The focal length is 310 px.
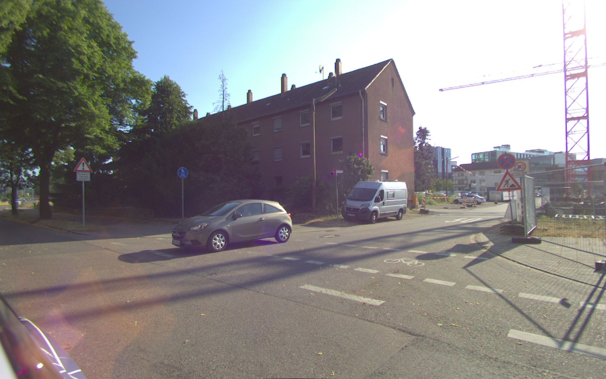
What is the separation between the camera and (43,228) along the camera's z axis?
1675 centimetres

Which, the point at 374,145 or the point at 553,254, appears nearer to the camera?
the point at 553,254

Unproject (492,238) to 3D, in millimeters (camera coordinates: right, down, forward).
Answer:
(6570, 1637, 10630)

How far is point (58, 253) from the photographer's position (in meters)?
8.66

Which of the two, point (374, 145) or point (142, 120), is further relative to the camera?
point (142, 120)

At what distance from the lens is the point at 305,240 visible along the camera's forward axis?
1117cm

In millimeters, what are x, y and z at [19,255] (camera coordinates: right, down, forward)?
(-7325, 1706, 8281)

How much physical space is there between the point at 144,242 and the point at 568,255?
12106mm

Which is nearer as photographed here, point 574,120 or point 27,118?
point 27,118

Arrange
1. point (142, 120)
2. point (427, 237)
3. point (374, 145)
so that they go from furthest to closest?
point (142, 120) → point (374, 145) → point (427, 237)

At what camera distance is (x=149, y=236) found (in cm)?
1299

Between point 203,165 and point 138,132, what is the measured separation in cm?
1186

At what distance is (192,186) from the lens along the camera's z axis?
19.9 metres

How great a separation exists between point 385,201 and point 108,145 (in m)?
19.9

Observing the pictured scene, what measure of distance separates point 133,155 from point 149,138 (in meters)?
2.14

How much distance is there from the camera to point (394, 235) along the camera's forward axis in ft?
39.7

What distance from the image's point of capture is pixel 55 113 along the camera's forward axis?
22.7m

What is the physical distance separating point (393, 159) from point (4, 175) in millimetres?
37307

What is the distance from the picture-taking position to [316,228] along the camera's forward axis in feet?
51.7

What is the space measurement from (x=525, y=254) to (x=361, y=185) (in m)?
12.5

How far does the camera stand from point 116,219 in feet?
69.1

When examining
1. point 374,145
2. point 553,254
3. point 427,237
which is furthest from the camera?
point 374,145

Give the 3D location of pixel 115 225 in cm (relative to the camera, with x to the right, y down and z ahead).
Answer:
(-962, 192, 1655)
